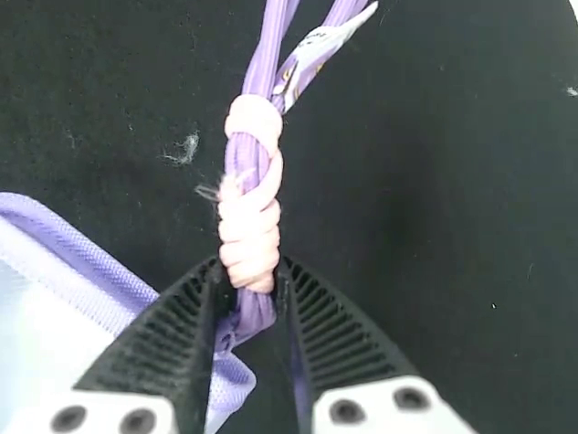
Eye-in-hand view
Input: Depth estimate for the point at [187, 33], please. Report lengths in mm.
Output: 222 mm
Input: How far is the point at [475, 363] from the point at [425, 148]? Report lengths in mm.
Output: 120 mm
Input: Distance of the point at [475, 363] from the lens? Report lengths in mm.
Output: 226 mm
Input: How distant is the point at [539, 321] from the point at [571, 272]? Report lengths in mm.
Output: 37 mm
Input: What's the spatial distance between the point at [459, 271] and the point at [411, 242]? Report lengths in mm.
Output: 32 mm
